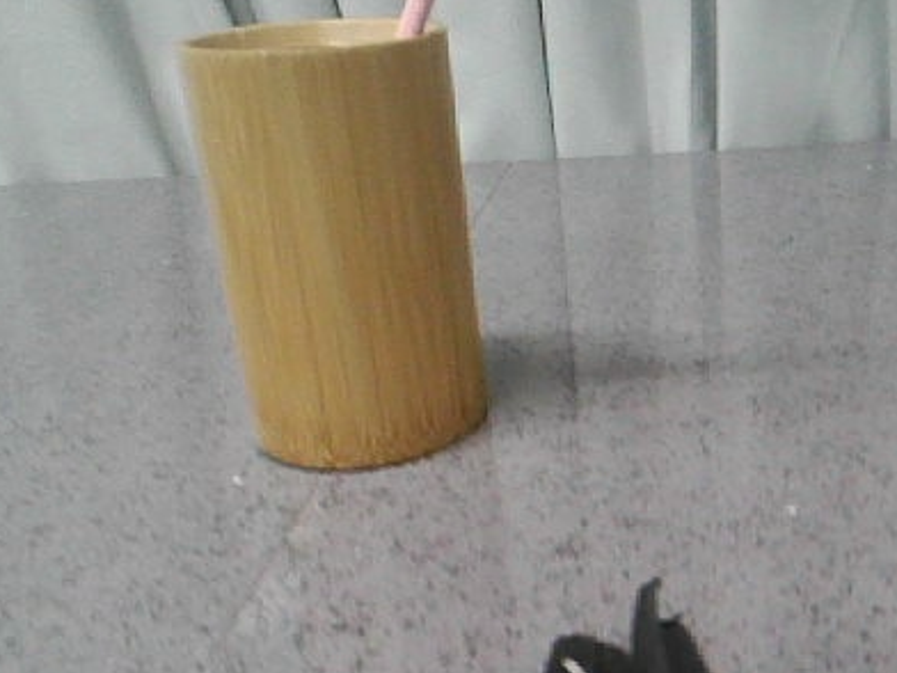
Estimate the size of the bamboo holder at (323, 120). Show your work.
Real span ≈ 15.1 cm
Opposite edges: (312, 21), (362, 465)
Span in the image = √((362 − 312)² + (465 − 21)²) = 447 px
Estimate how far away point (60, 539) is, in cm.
34.2
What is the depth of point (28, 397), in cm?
44.5
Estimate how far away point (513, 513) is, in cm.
33.5
